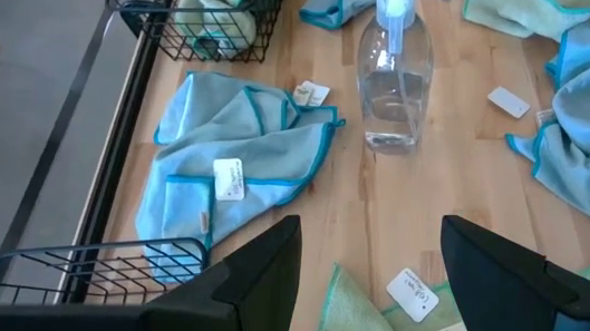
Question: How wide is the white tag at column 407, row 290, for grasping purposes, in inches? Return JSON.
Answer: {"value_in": 1.3}

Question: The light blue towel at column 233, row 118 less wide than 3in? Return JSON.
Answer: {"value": false}

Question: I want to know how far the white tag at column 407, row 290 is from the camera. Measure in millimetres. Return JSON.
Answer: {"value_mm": 395}

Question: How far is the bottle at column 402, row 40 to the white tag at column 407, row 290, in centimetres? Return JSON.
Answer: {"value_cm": 26.1}

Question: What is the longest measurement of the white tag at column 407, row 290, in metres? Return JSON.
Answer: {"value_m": 0.049}

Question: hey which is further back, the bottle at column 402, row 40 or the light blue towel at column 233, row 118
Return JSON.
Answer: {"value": "light blue towel"}

